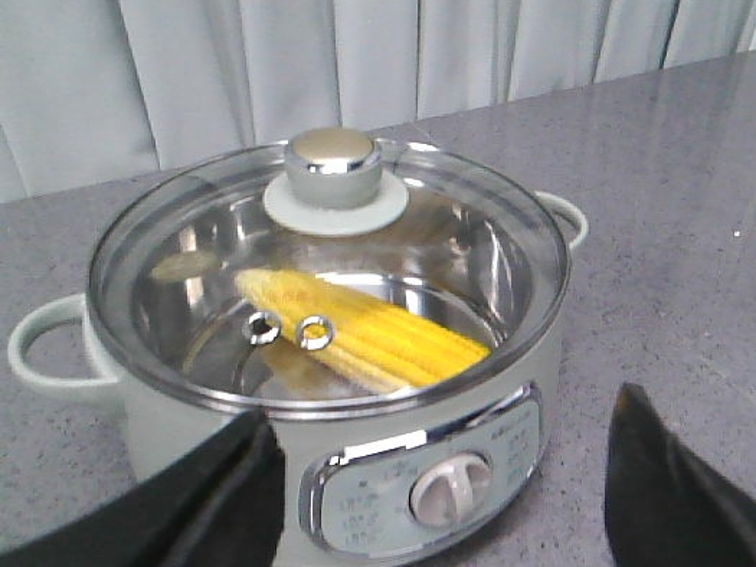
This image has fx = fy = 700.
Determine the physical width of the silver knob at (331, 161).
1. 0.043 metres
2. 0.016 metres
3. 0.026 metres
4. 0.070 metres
1.
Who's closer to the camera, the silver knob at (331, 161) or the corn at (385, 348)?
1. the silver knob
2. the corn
1.
